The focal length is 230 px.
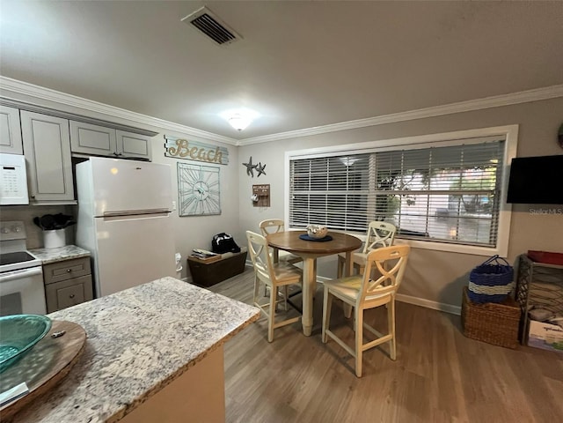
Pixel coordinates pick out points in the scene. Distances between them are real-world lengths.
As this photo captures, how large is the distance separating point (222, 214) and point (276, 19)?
3.19 m

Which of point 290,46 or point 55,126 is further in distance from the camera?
point 55,126

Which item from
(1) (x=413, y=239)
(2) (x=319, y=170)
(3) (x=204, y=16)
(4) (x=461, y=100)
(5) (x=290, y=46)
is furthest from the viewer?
(2) (x=319, y=170)

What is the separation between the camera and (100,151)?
249 cm

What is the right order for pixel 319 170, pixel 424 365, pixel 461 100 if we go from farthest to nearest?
pixel 319 170
pixel 461 100
pixel 424 365

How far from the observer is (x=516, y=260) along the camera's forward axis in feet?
7.87

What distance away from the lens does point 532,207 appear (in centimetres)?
231

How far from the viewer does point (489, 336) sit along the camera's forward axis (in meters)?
2.16

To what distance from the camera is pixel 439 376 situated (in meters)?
1.79

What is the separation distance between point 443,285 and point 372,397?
69.1 inches

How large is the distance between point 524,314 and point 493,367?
2.18 ft

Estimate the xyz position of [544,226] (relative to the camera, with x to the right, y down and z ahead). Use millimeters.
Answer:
(2566, 150, 2264)

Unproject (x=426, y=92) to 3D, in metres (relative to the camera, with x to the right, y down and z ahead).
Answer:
(1.40, -1.14, 2.24)

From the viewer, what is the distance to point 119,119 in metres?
2.73

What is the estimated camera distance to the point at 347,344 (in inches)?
85.2

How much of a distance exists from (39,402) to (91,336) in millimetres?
285

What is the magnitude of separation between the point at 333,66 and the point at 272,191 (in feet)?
7.99

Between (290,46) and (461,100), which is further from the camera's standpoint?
(461,100)

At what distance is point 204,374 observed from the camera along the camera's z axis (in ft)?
2.85

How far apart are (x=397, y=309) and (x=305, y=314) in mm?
1288

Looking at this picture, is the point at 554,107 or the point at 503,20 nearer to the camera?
the point at 503,20

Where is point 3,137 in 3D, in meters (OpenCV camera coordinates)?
(-2.29, -0.61, 1.92)

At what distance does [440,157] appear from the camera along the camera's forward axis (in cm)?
274
